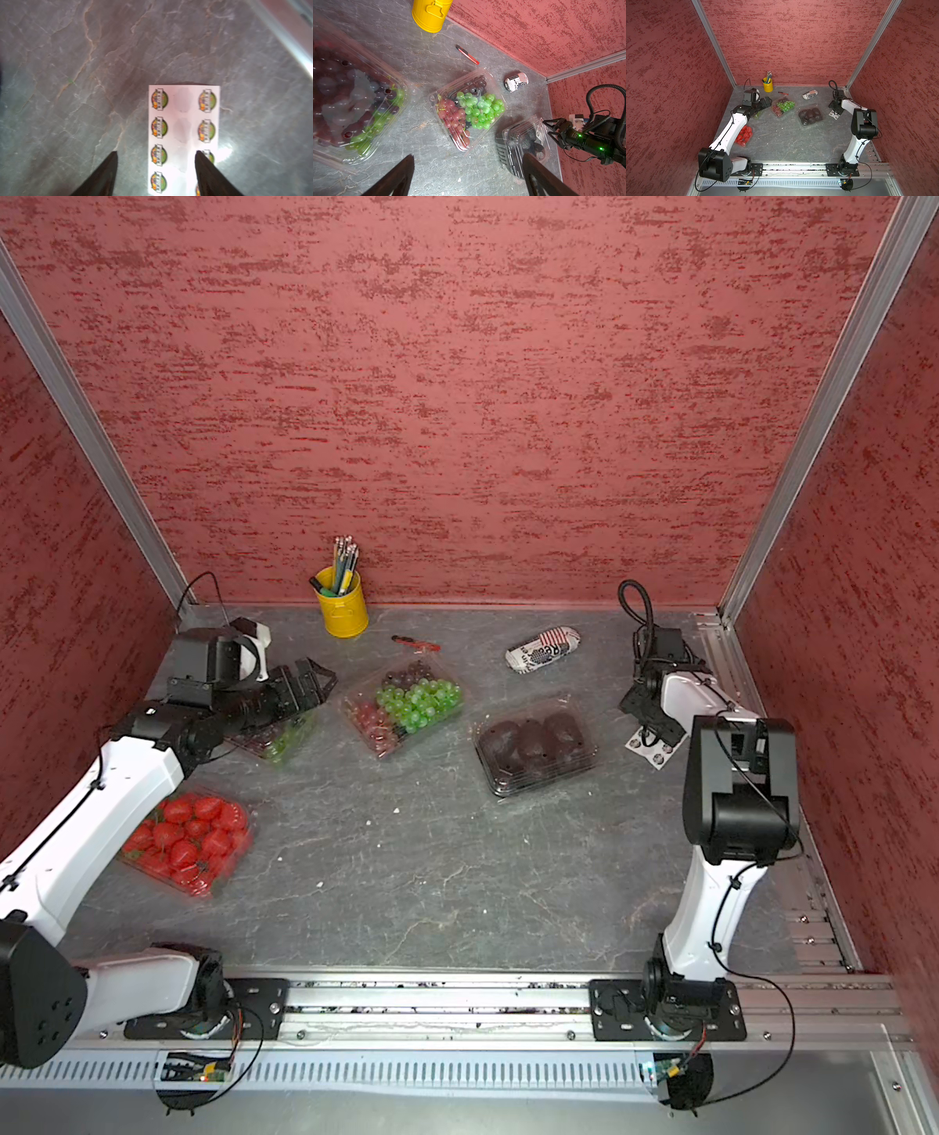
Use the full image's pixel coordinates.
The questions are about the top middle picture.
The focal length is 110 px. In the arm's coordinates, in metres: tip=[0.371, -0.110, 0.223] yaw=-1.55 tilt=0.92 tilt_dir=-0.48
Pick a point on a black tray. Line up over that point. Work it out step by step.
Black tray: at (526, 144)
Going straight down, the gripper lands at: (421, 142)
Gap right in the picture ≈ 0.310 m
Gap up in the picture ≈ -0.011 m
Picture right, in the arm's axes = (cos(yaw), sin(yaw)) = (cos(-1.55), sin(-1.55)) = (0.021, -1.000)
Picture up, in the arm's axes = (-sin(yaw), cos(yaw)) = (1.000, 0.021)
Move = gap right × picture right + gap up × picture up = 0.310 × (0.021, -1.000) + (-0.011) × (1.000, 0.021) = (-0.004, -0.310) m
Target = tip + move = (0.371, -0.110) + (-0.004, -0.310) = (0.367, -0.420) m
Distance to move = √((-0.004)² + (-0.310)²) = 0.310 m
Lined up to begin with (within 0.02 m)? 0.310 ≥ 0.02, so no
